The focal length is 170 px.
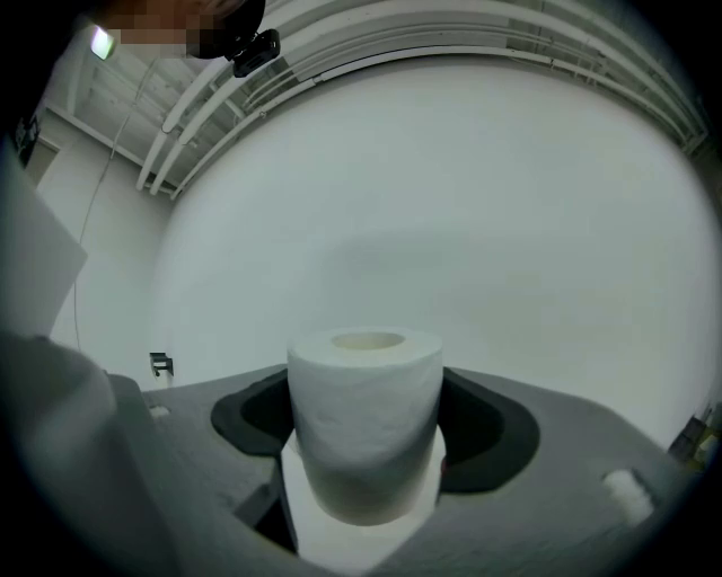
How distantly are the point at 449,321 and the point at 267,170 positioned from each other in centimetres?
75.5

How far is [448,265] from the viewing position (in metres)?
0.267

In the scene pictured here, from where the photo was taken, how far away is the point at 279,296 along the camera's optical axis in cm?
36.4

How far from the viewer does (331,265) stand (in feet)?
1.106

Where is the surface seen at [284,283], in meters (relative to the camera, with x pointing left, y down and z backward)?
(0.178, -0.005, -0.367)

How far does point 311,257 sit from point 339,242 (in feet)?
0.224

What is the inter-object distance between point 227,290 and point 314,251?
33.2cm

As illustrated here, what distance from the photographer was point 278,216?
43.0 cm

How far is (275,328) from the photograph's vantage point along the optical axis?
0.349 metres

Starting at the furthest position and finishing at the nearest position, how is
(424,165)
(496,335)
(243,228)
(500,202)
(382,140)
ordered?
(243,228) > (382,140) > (424,165) > (500,202) > (496,335)

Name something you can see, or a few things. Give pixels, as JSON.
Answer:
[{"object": "roll", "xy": [363, 418]}]

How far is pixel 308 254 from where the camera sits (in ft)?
1.187

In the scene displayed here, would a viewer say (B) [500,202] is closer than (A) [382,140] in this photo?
Yes

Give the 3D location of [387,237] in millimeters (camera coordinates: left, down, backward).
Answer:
(-46, -91, -312)

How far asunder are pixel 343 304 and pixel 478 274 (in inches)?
9.47

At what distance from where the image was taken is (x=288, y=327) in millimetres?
339

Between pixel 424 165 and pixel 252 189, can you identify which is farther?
pixel 252 189

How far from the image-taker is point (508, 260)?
0.235m
